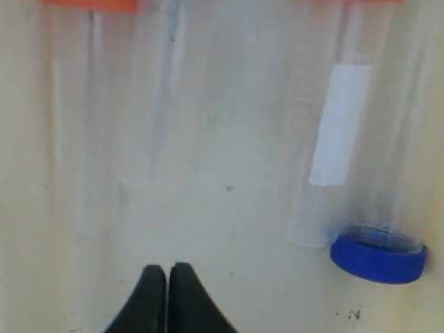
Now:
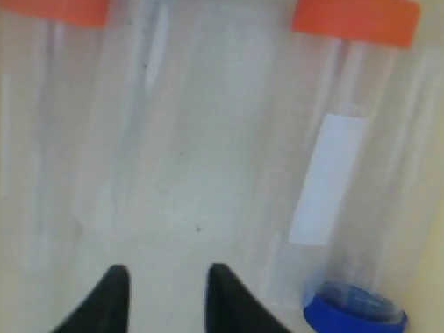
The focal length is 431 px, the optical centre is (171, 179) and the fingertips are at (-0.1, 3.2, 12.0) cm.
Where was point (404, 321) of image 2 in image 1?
[425, 251]
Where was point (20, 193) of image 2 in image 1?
[72, 166]
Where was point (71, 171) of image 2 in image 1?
[114, 143]
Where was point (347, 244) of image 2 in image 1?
[364, 181]
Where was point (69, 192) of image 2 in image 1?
[114, 162]
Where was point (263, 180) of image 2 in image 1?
[284, 133]
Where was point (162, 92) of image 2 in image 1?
[189, 68]
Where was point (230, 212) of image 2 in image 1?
[257, 167]
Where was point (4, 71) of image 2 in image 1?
[55, 59]
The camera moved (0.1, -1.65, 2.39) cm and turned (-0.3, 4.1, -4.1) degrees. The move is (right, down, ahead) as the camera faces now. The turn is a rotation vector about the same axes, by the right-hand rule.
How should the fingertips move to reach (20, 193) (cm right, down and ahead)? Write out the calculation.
In image 1: (72, 166)
Lens distortion: small
Corrected for the turn = (72, 166) rotated by (0.3, -4.1, 4.1) degrees = (40, 155)
Disparity in y = 155 - 193 = -38 px
Pixels from centre = 155 - 179 = -24 px
Depth = (focal length · move down - pixels from centre · move ahead) / disparity = (431 · (-1.65) - (-24) · 2.39) / (-38) = (-711.15 - (-57.36)) / (-38) = -653.79 / (-38) = 17.2 cm
Right of the camera = (x - centre x) · depth / focal length = (20 - 171) · 17.2 / 431 = -6.0 cm
Down from the camera = (y - centre y) · depth / focal length = (193 - 179) · 17.2 / 431 = 0.6 cm
From the fingertips = (right, down, depth) - fingertips = (-6.0, 0.6, 17.2) - (-0.1, 3.2, 12.0) = (-5.9, -2.6, 5.2) cm
Between the fingers? no
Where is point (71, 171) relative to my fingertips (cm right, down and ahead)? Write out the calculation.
In image 1: (114, 143)
Lens distortion: small
Corrected for the turn = (114, 143) rotated by (0.3, -4.1, 4.1) degrees = (85, 135)
Disparity in y = 135 - 171 = -36 px
Pixels from centre = 135 - 179 = -44 px
Depth = (focal length · move down - pixels from centre · move ahead) / disparity = (431 · (-1.65) - (-44) · 2.39) / (-36) = (-711.15 - (-105.16)) / (-36) = -605.99 / (-36) = 16.8 cm
Right of the camera = (x - centre x) · depth / focal length = (71 - 171) · 16.8 / 431 = -3.9 cm
Down from the camera = (y - centre y) · depth / focal length = (171 - 179) · 16.8 / 431 = -0.3 cm
From the fingertips = (right, down, depth) - fingertips = (-3.9, -0.3, 16.8) - (-0.1, 3.2, 12.0) = (-3.8, -3.5, 4.8) cm
Between the fingers? no
